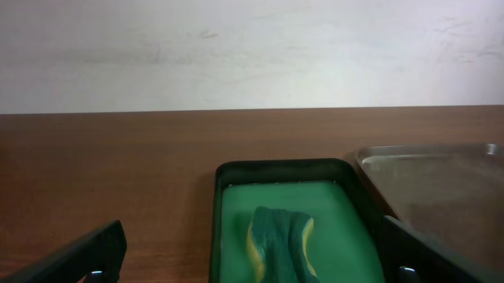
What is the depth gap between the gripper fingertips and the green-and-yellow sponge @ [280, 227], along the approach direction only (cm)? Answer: 13.3 centimetres
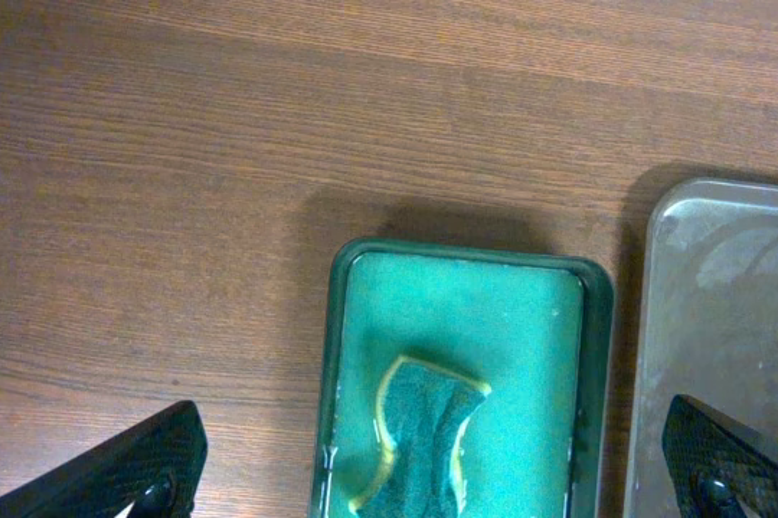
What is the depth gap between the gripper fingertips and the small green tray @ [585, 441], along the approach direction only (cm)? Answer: 16.7 centimetres
